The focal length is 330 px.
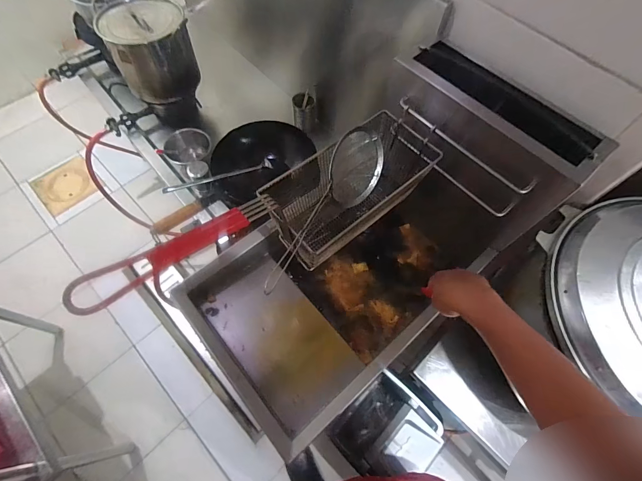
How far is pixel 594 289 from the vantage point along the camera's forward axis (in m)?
0.565

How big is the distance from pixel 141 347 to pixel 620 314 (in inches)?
68.68

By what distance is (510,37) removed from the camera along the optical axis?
0.648m

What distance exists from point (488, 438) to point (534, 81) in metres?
0.853

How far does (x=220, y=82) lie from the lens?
4.710 feet

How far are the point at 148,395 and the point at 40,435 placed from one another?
0.507 meters

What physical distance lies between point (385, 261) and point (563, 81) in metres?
0.540

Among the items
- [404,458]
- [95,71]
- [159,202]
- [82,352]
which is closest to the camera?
[404,458]

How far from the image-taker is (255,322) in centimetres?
74.9

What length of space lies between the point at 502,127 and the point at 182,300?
69.3cm

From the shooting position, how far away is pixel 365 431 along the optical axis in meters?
0.992

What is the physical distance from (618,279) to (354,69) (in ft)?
3.412

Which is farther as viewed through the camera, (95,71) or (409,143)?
(95,71)

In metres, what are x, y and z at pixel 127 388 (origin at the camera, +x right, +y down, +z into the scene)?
(-0.900, 0.688, 1.522)

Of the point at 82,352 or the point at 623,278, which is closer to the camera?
the point at 623,278

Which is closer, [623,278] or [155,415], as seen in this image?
[623,278]

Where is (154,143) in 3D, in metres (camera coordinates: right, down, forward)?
(-0.628, -0.366, 1.237)

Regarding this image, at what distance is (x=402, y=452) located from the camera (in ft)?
2.927

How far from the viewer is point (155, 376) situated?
4.971 feet

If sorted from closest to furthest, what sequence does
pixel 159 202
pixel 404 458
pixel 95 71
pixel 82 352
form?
1. pixel 404 458
2. pixel 95 71
3. pixel 82 352
4. pixel 159 202

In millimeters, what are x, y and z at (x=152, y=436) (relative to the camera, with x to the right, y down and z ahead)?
(-738, 862, 1437)

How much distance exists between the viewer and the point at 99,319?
5.247 ft

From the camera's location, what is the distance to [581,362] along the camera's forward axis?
1.748 feet
